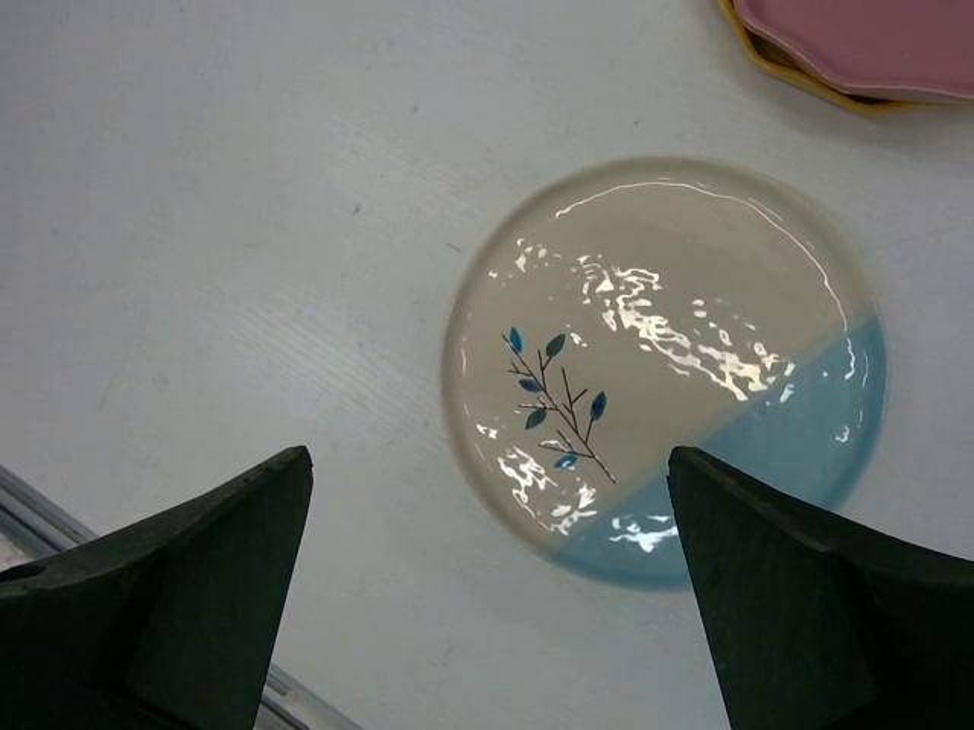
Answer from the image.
Q1. Determine whether the plate @ (664,303) is within 40 centimetres of the end-effector fingertips.
A1. yep

